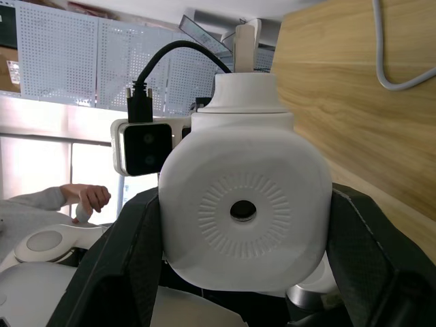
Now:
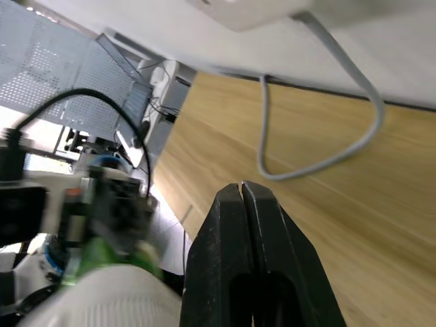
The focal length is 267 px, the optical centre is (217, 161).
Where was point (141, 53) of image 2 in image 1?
[221, 27]
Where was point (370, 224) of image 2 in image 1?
out of view
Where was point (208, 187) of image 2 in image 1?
[320, 126]
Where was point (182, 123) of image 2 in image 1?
[276, 73]
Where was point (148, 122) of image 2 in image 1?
hidden
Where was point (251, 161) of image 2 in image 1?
[368, 78]
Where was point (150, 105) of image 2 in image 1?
hidden
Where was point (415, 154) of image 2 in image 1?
out of view
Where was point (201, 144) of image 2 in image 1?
[302, 85]
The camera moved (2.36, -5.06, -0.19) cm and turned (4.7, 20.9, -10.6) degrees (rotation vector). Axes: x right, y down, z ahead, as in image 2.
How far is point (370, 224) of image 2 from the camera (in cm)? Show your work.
Match in image 1: out of view, so can't triangulate
Estimated depth ~ 24.2 cm
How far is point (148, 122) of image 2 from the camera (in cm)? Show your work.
Match in image 1: hidden, so can't triangulate
Estimated depth ~ 88.9 cm
